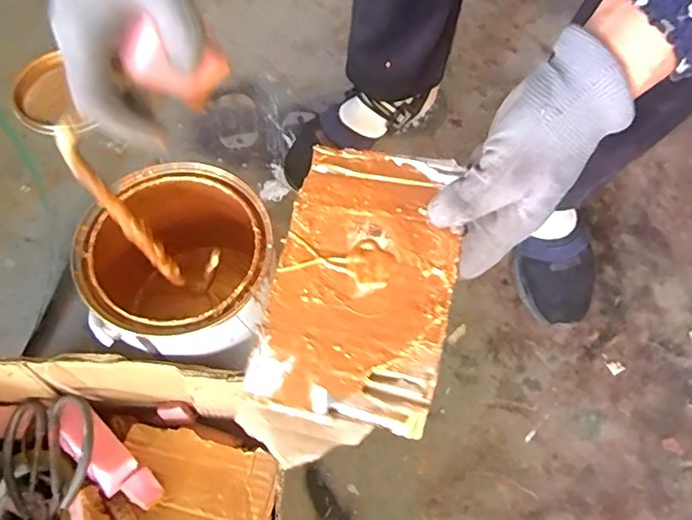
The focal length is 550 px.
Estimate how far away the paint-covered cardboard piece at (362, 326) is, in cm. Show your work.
Endpoints: (350, 150), (288, 468)
Physical size: about 19.6 cm
Apparent size = sqrt((350 - 288)^2 + (468 - 150)^2) = 324 px
Distance from the camera = focal length * physical size / apparent size = 550 * 19.6 / 324 = 33.3 cm
